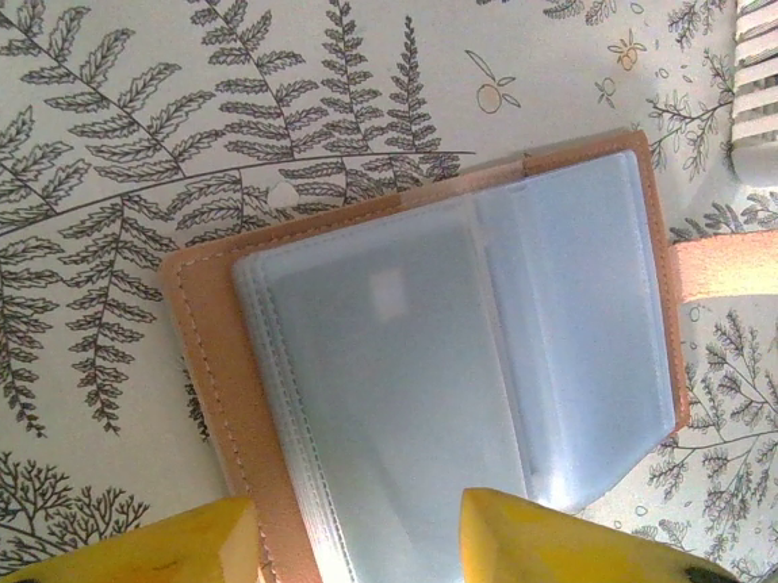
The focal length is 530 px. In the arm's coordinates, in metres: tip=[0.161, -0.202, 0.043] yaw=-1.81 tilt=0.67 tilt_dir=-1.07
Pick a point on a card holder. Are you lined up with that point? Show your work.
Card holder: pixel (440, 355)
Going straight down, the gripper lands at: (313, 488)
Error right in the picture ≈ 0.033 m
Error up in the picture ≈ 0.026 m
Picture right, in the arm's axes = (cos(yaw), sin(yaw)) = (cos(-1.81), sin(-1.81)) = (-0.237, -0.972)
Picture up, in the arm's axes = (-sin(yaw), cos(yaw)) = (0.972, -0.237)
Move = error right × picture right + error up × picture up = 0.033 × (-0.237, -0.972) + 0.026 × (0.972, -0.237) = (0.017, -0.038) m
New position = tip + move = (0.161, -0.202) + (0.017, -0.038) = (0.178, -0.240) m
Length of the move = √(0.017² + (-0.038)²) = 0.042 m
Lined up (within 0.02 m)? 0.042 ≥ 0.02, so no
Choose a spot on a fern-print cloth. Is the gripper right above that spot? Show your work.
Fern-print cloth: pixel (99, 135)
Going straight down, the gripper lands at: (313, 488)
Error right in the picture ≈ -0.038 m
Error up in the picture ≈ 0.071 m
Picture right, in the arm's axes = (cos(yaw), sin(yaw)) = (cos(-1.81), sin(-1.81)) = (-0.237, -0.972)
Picture up, in the arm's axes = (-sin(yaw), cos(yaw)) = (0.972, -0.237)
Move = error right × picture right + error up × picture up = -0.038 × (-0.237, -0.972) + 0.071 × (0.972, -0.237) = (0.078, 0.020) m
New position = tip + move = (0.161, -0.202) + (0.078, 0.020) = (0.239, -0.182) m
Length of the move = √(0.078² + 0.020²) = 0.081 m
Lined up (within 0.02 m)? 0.081 ≥ 0.02, so no
